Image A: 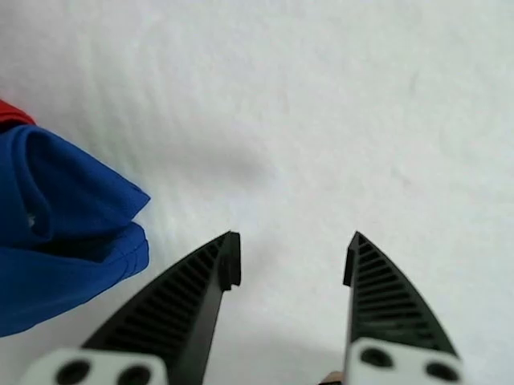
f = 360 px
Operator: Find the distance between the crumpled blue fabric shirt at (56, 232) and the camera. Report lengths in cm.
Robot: 14.6
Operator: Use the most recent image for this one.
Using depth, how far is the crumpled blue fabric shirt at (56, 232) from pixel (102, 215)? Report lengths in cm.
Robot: 1.8
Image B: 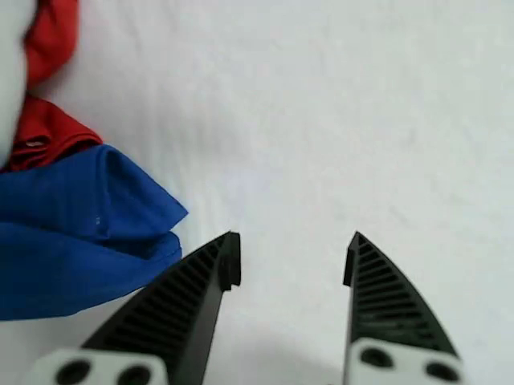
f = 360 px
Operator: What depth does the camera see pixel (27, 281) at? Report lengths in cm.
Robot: 14.9
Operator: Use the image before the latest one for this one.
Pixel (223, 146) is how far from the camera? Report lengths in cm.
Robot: 15.5
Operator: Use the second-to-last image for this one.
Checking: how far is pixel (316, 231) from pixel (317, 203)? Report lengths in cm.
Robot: 1.5
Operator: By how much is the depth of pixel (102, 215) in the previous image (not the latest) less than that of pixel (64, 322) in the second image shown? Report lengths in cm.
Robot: 6.9
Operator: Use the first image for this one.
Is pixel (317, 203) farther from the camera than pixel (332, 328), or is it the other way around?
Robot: pixel (332, 328)
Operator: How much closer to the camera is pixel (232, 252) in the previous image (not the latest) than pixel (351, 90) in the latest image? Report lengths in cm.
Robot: 4.7
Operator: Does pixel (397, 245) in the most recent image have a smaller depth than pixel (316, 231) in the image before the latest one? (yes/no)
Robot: No
